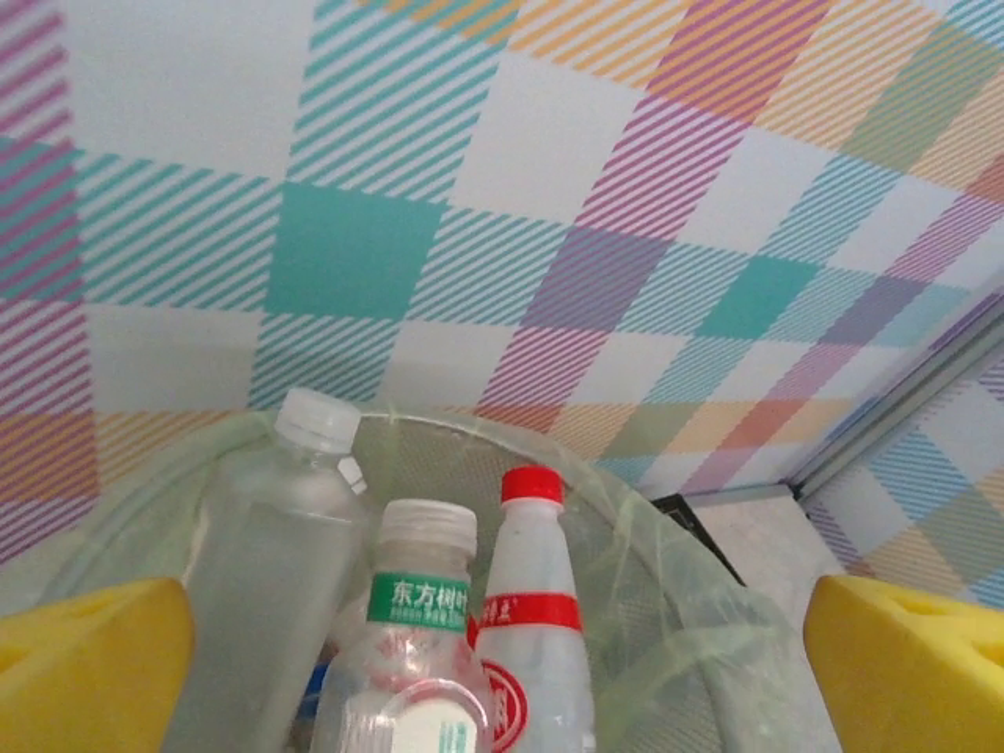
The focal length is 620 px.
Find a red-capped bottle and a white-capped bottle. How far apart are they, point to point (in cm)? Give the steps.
Red-capped bottle: pixel (535, 628), depth ≈ 25.2 cm
White-capped bottle: pixel (291, 549), depth ≈ 22.7 cm
Difference in the image plane ≈ 10.0 cm
Depth difference = 25.2 - 22.7 = 2.5 cm
Total distance = √(difference in the image plane² + depth difference²) = √(10.0² + 2.5²) = 10.3 cm
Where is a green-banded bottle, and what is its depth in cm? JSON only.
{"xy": [416, 603], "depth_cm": 23.1}
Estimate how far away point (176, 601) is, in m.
0.090
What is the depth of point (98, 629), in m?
0.073
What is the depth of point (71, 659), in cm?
6.8
